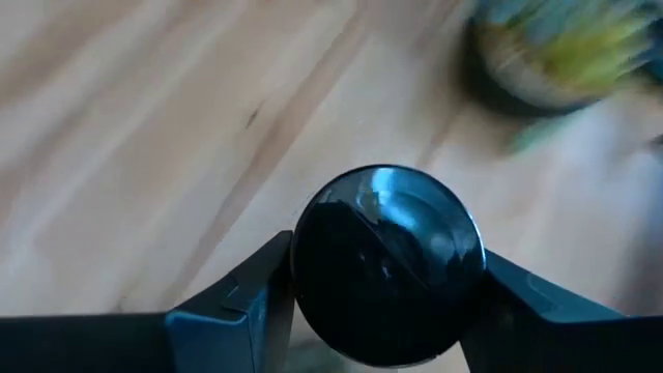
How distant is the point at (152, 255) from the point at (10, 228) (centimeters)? 7.7 centimeters
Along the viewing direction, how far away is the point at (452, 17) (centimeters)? 27.1 centimeters
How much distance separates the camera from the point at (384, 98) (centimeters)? 24.2 centimeters
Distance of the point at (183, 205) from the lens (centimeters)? 20.2 centimeters
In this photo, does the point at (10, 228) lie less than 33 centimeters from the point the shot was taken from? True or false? true
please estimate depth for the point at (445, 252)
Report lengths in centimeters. 7.8 centimeters
